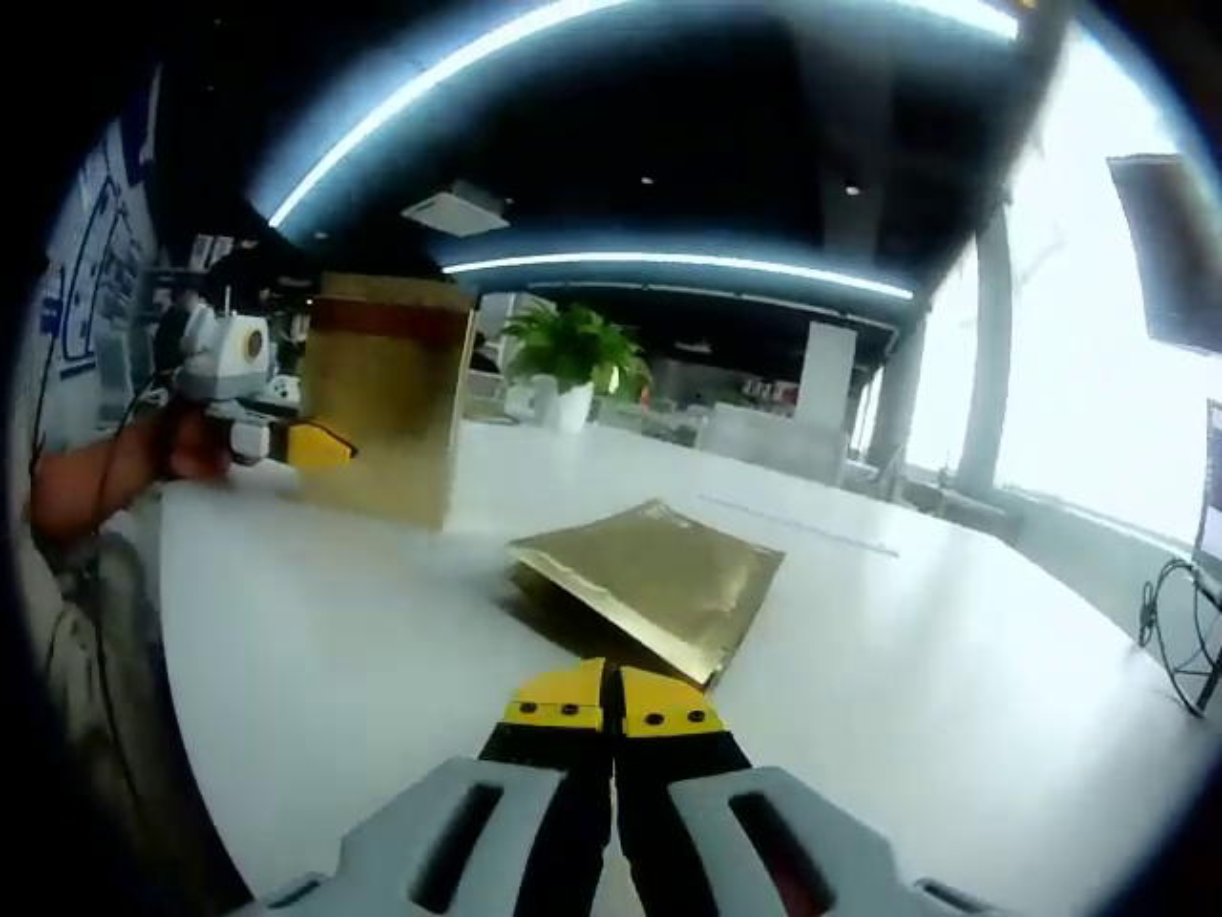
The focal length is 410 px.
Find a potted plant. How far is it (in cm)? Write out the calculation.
Position in the image: (575, 354)
Edges: (534, 383), (615, 325)
Apparent span = √((615 - 534)² + (383 - 325)²) = 100 px
Actual span ≈ 24.0 cm
Depth = focal length · actual span / apparent span = 410 · 24.0 / 100 = 98.4 cm
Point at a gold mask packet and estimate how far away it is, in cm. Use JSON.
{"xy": [680, 583], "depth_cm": 20.9}
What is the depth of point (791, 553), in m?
0.38
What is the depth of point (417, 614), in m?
0.16
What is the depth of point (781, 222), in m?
2.90
